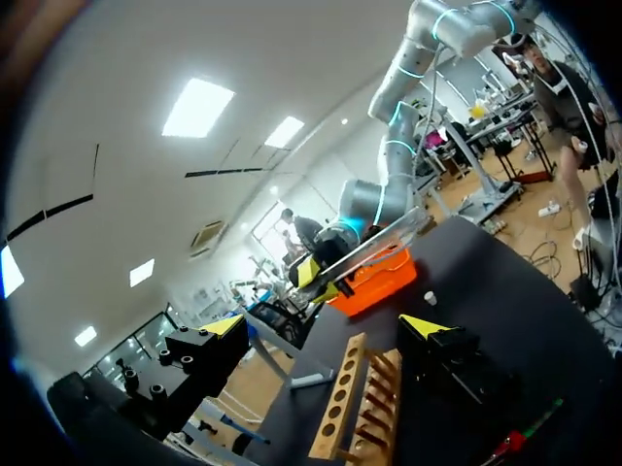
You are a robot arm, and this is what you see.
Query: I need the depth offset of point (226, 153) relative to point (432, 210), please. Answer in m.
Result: Close to -0.71 metres.
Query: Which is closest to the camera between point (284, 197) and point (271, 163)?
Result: The nearer one is point (271, 163).
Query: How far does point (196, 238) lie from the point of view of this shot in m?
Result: Somewhere near 3.73 metres.
